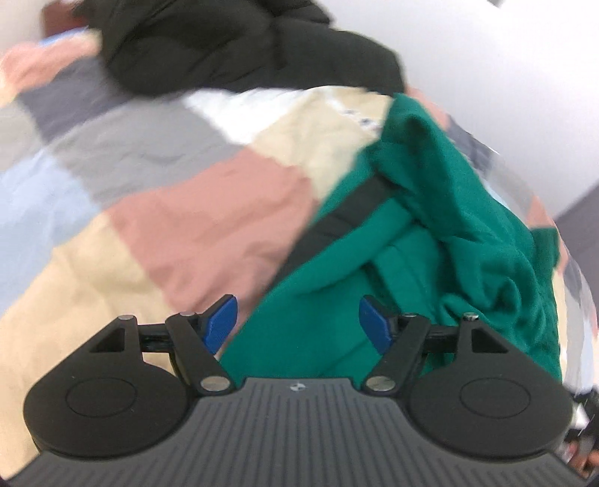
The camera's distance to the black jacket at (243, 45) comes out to 31.5 cm.
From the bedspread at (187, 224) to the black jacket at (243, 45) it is 26.8 cm.
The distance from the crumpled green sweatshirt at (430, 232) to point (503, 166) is 47.8 cm.
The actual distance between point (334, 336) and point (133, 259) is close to 17.0 cm.
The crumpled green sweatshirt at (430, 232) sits 31.1 cm from the camera.
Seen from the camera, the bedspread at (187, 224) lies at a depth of 22.9 cm.
